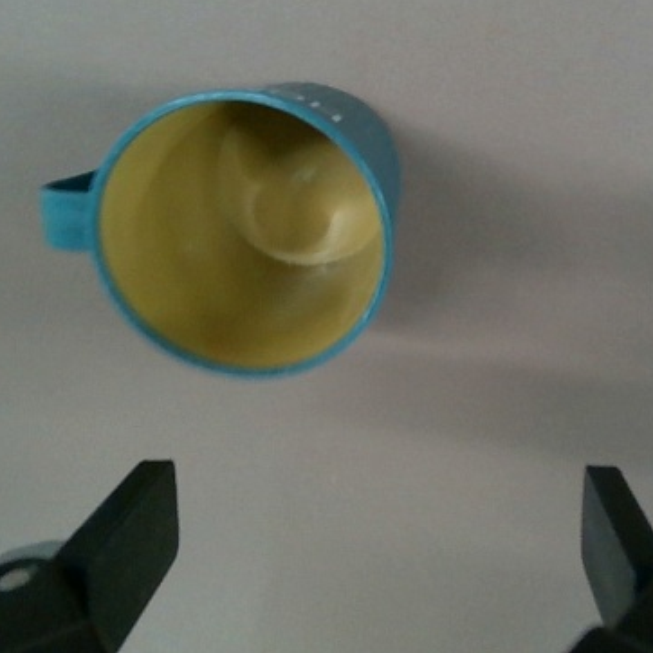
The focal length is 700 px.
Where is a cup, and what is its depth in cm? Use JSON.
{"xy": [233, 222], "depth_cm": 28.0}
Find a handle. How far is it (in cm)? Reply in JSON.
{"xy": [64, 201], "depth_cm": 20.1}
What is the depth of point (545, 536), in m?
0.322
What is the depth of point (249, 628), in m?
0.338
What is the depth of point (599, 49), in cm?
26.7
